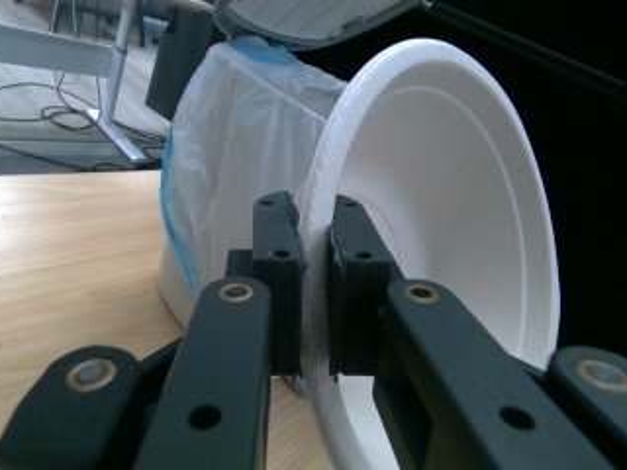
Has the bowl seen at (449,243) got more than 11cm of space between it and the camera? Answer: yep
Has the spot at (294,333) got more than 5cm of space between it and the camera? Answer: yep
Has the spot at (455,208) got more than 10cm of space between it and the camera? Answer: yep
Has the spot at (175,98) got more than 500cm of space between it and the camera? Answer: nope
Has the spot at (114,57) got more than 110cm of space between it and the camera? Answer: yep
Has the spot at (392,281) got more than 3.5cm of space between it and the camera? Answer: yep
